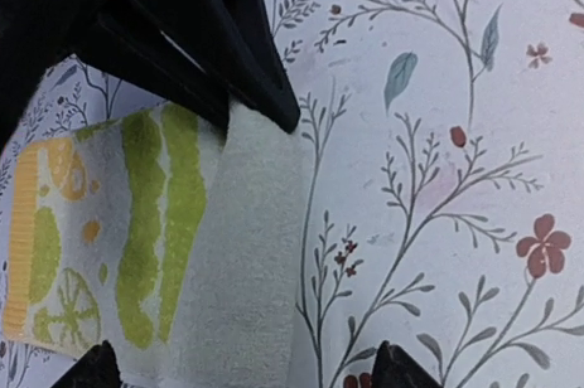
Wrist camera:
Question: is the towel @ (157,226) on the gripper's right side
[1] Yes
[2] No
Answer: 2

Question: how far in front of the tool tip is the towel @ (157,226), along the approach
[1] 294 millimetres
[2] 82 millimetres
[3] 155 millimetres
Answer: 2

